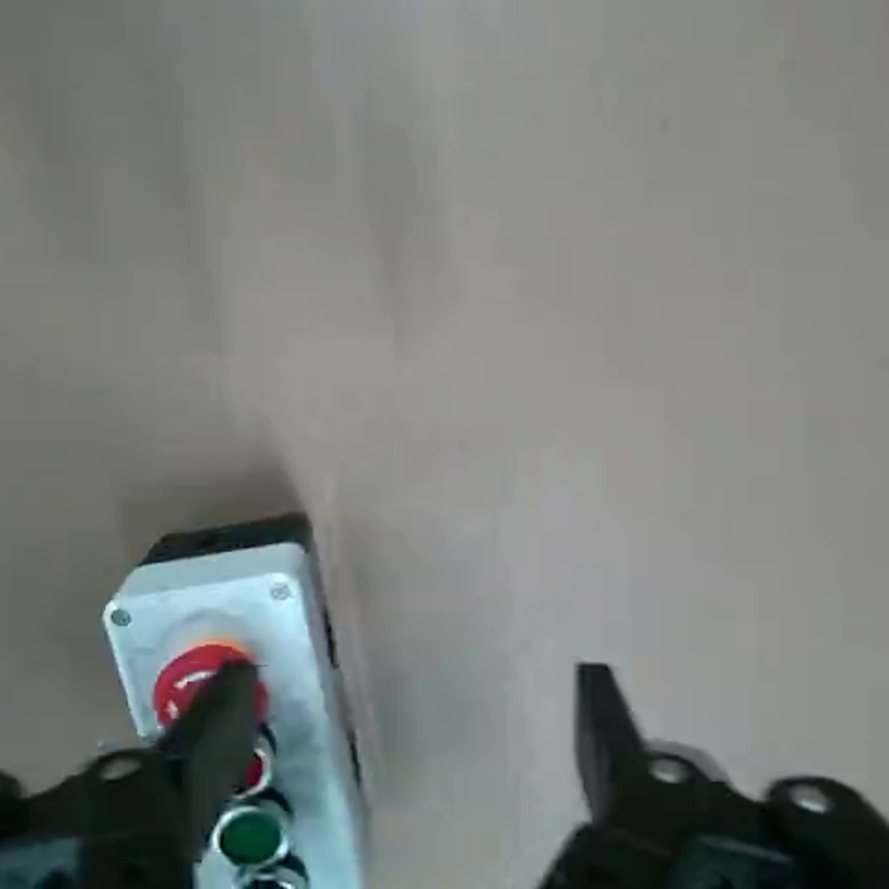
Gripper needs to face the green button seen at (250, 838). What's the shift across and up/down?
2.9 inches to the left; 4.4 inches down.
In the approach direction, what's the distance between the fingertips and the green button seen at (250, 838)?
4.1 inches.
